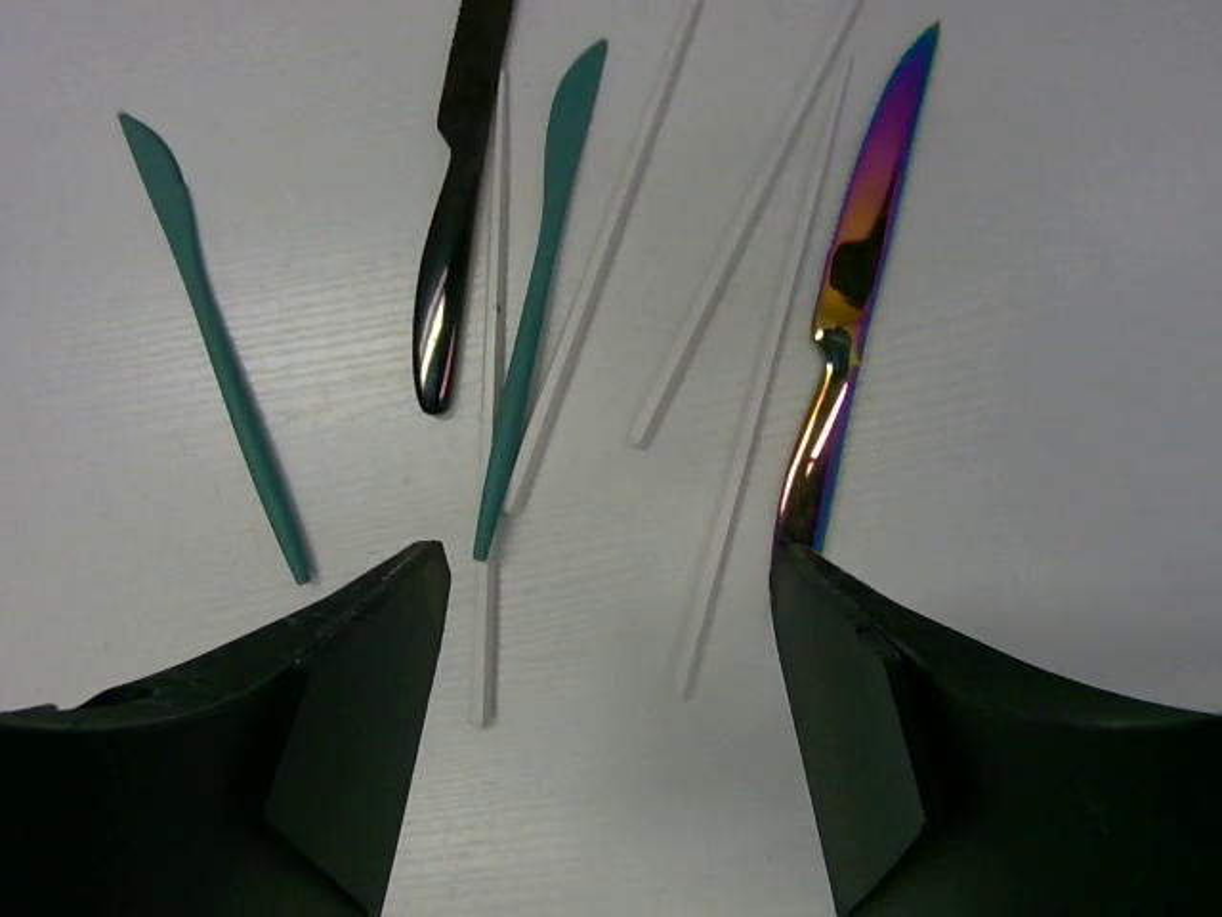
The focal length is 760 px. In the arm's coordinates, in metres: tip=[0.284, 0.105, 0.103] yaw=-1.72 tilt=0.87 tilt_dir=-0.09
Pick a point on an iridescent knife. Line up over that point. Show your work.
Iridescent knife: pixel (854, 287)
Where the gripper would land: (630, 521)
Error right in the image ≈ 0.076 m
Error up in the image ≈ 0.079 m
Image right, in the arm's axes = (cos(yaw), sin(yaw)) = (cos(-1.72), sin(-1.72)) = (-0.149, -0.989)
Image up, in the arm's axes = (-sin(yaw), cos(yaw)) = (0.989, -0.149)
Move = error right × image right + error up × image up = 0.076 × (-0.149, -0.989) + 0.079 × (0.989, -0.149) = (0.067, -0.087) m
Target = tip + move = (0.284, 0.105) + (0.067, -0.087) = (0.351, 0.018) m
Length of the move = √(0.067² + (-0.087)²) = 0.110 m
Already lined up (within 0.02 m)? 0.110 ≥ 0.02, so no
